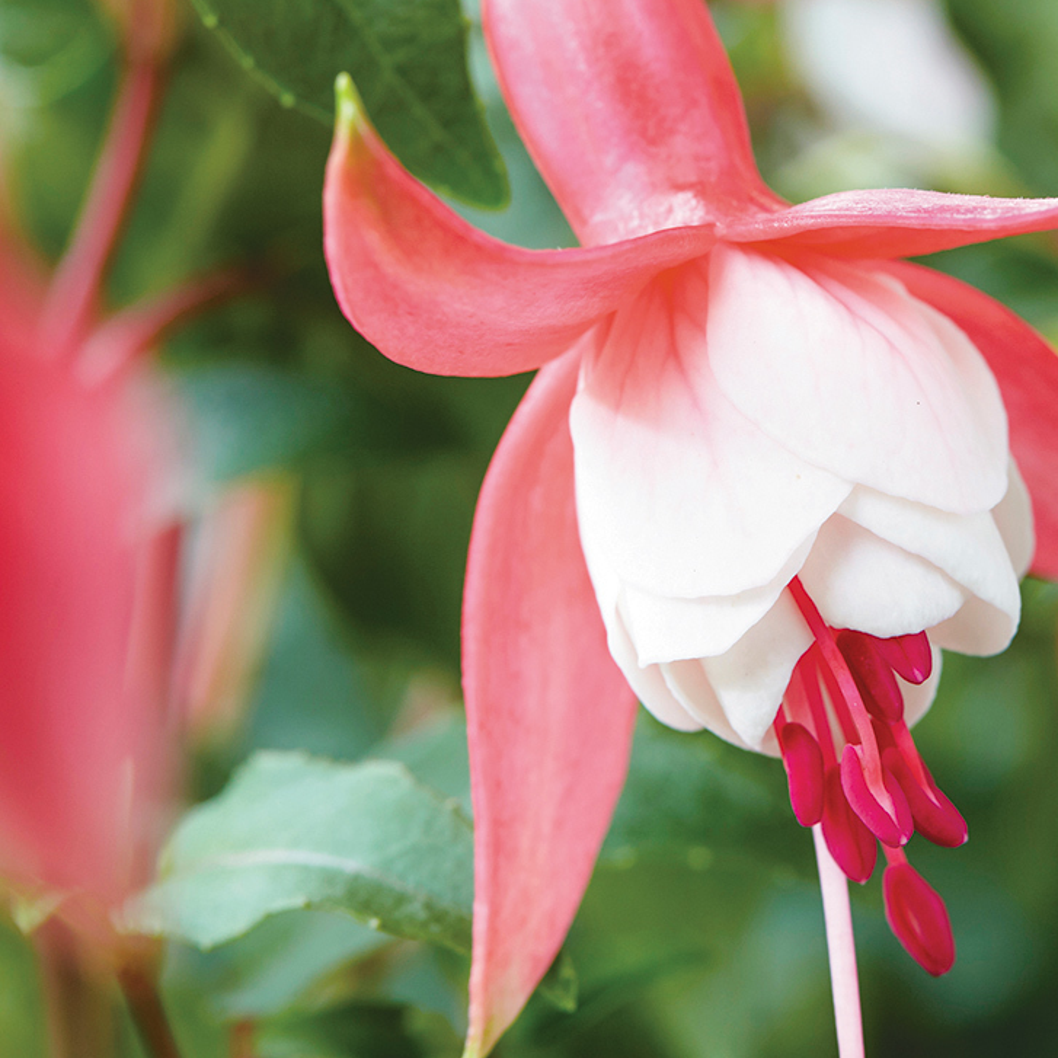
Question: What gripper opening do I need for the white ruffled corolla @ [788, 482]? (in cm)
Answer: Approximately 2.4 centimeters.

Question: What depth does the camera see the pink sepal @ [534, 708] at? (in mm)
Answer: The depth is 135 millimeters.

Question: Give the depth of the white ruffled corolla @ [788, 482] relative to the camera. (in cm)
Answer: Its depth is about 12.4 centimeters.

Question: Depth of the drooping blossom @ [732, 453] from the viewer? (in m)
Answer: Looks like 0.125 meters.

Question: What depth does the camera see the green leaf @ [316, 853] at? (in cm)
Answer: 14.3 centimeters.

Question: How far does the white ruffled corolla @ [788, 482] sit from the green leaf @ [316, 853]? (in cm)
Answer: Straight line: 3.8 centimeters.

